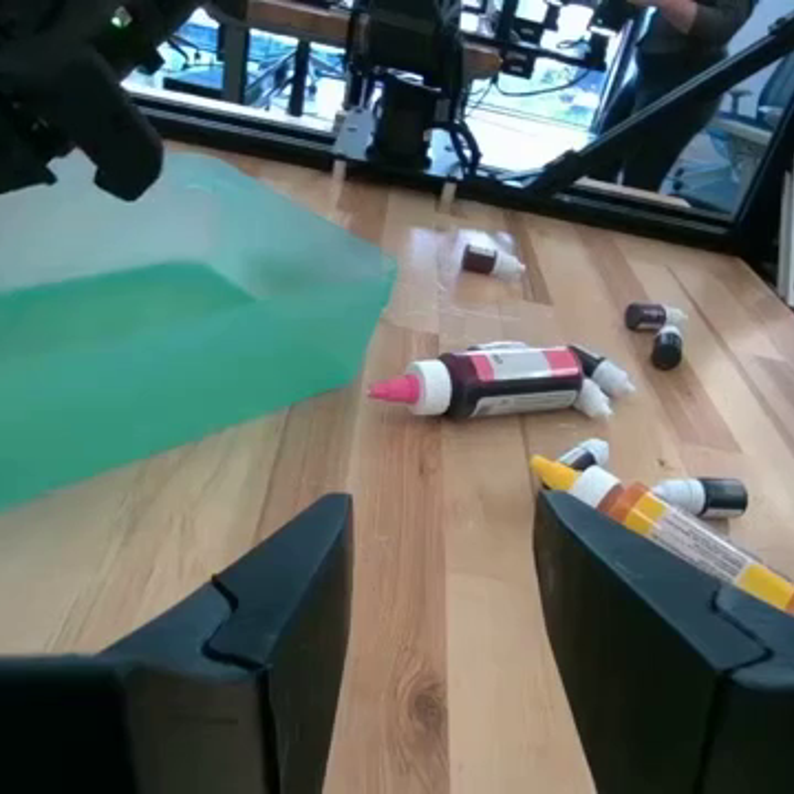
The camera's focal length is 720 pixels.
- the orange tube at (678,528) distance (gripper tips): 210 mm.
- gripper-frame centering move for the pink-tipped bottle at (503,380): Right 51 mm, then down 60 mm.
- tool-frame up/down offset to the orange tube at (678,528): Down 90 mm.
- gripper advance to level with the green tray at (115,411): 162 mm.
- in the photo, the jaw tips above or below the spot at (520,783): Above.
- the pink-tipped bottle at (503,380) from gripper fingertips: 268 mm.
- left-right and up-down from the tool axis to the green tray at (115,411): Left 115 mm, then down 42 mm.
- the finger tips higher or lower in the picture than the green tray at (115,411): Lower.
